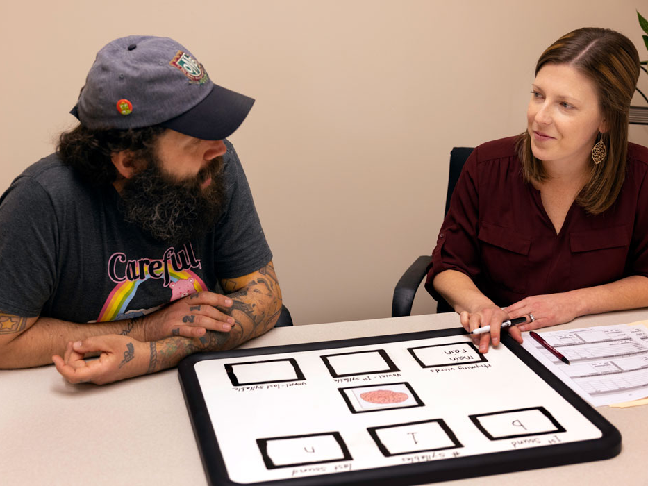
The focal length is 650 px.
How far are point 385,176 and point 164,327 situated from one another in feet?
5.71

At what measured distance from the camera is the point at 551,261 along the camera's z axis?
1.96 m

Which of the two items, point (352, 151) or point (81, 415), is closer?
point (81, 415)

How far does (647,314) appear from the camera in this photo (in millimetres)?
1819

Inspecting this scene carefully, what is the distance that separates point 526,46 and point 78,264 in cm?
234

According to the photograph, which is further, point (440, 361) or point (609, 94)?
point (609, 94)

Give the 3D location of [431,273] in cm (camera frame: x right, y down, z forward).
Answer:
(33, 9, 201)

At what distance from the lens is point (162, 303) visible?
1570 millimetres

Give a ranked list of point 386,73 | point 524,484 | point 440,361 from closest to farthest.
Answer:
1. point 524,484
2. point 440,361
3. point 386,73

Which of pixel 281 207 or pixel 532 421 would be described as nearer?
pixel 532 421

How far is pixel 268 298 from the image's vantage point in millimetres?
1632

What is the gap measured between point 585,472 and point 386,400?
0.37 m

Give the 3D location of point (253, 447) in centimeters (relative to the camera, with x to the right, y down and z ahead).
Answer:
(-12, 35, 113)

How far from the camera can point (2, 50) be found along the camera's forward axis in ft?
8.04

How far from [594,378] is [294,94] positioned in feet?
5.92

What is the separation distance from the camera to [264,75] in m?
2.73

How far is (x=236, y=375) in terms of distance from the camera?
136 cm

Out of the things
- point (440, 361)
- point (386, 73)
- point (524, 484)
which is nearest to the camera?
point (524, 484)

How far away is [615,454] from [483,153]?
1.11 metres

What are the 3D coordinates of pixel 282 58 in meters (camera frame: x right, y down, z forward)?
(-0.17, -0.77, 2.73)

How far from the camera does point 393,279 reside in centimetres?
321

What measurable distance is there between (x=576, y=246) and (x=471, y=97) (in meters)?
1.29

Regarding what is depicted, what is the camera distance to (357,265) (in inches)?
123
